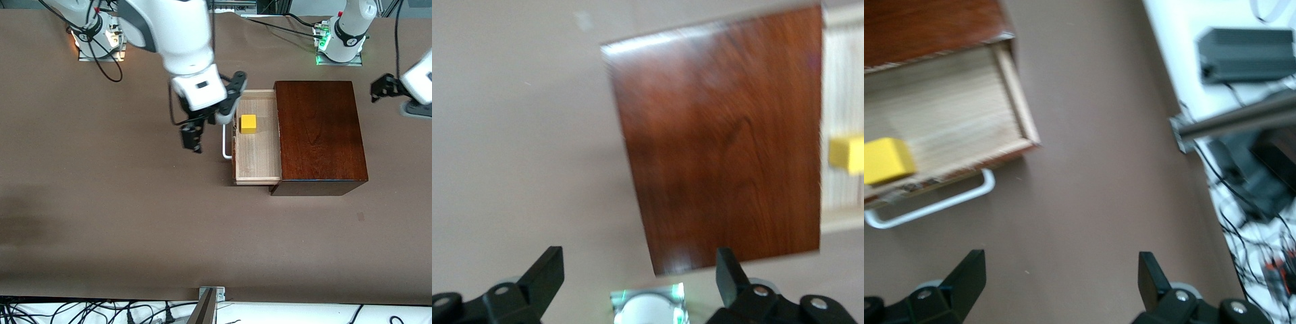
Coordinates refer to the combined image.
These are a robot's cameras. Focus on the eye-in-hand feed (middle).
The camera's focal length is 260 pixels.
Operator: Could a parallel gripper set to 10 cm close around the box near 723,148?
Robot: no
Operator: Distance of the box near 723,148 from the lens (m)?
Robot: Close to 0.34 m.
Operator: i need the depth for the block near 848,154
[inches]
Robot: Around 16 in.
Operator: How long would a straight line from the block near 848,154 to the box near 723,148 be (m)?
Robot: 0.23 m
